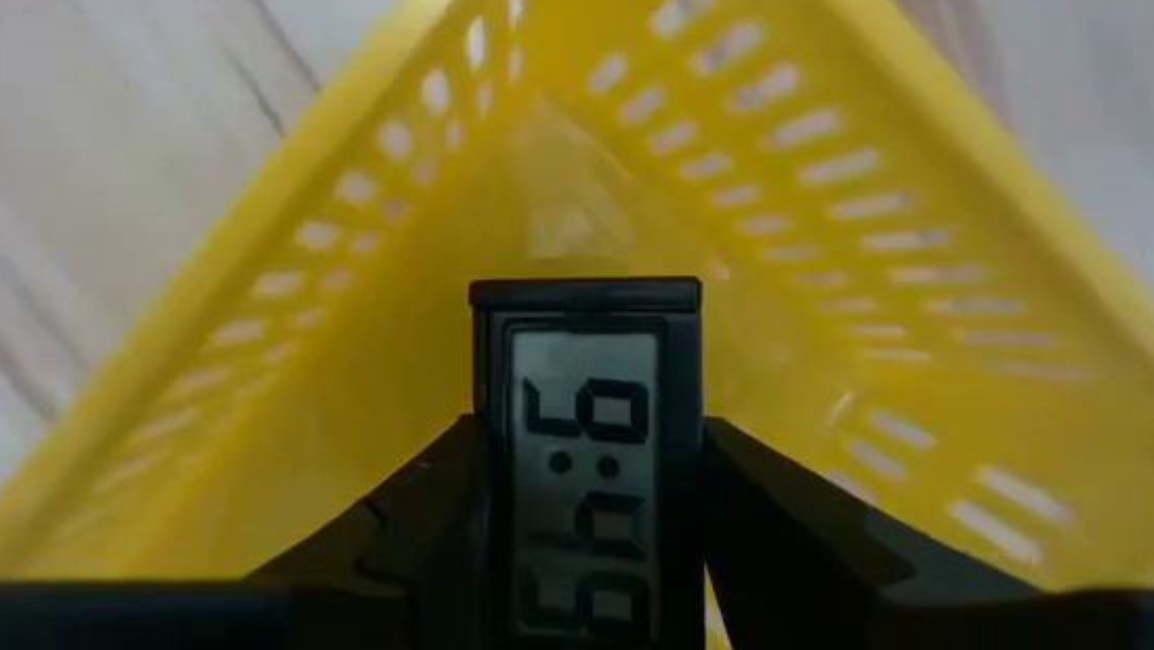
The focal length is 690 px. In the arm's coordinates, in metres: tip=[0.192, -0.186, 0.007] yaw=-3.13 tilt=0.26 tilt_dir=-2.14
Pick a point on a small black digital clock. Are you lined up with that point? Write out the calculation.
Small black digital clock: pixel (587, 482)
Spot straight below the gripper: (594, 448)
Offset right in the picture ≈ -0.004 m
Offset up in the picture ≈ 0.000 m
Picture right, in the arm's axes = (cos(yaw), sin(yaw)) = (cos(-3.13), sin(-3.13)) = (-1.000, -0.012)
Picture up, in the arm's axes = (-sin(yaw), cos(yaw)) = (0.012, -1.000)
Move = offset right * picture right + offset up * picture up = -0.004 * (-1.000, -0.012) + 0.000 * (0.012, -1.000) = (0.004, 0.000) m
Target = tip + move = (0.192, -0.186) + (0.004, 0.000) = (0.196, -0.186) m
Length of the move = sqrt(0.004^2 + 0.000^2) = 0.004 m
Lined up (within 0.02 m)? 0.004 < 0.02, so yes
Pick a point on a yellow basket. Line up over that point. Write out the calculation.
Yellow basket: pixel (864, 263)
Spot straight below the gripper: (594, 448)
Offset right in the picture ≈ 0.041 m
Offset up in the picture ≈ 0.030 m
Picture right, in the arm's axes = (cos(yaw), sin(yaw)) = (cos(-3.13), sin(-3.13)) = (-1.000, -0.012)
Picture up, in the arm's axes = (-sin(yaw), cos(yaw)) = (0.012, -1.000)
Move = offset right * picture right + offset up * picture up = 0.041 * (-1.000, -0.012) + 0.030 * (0.012, -1.000) = (-0.041, -0.030) m
Target = tip + move = (0.192, -0.186) + (-0.041, -0.030) = (0.151, -0.216) m
Length of the move = sqrt((-0.041)^2 + (-0.030)^2) = 0.051 m
Lined up before moving (within 0.02 m)? 0.051 >= 0.02, so no
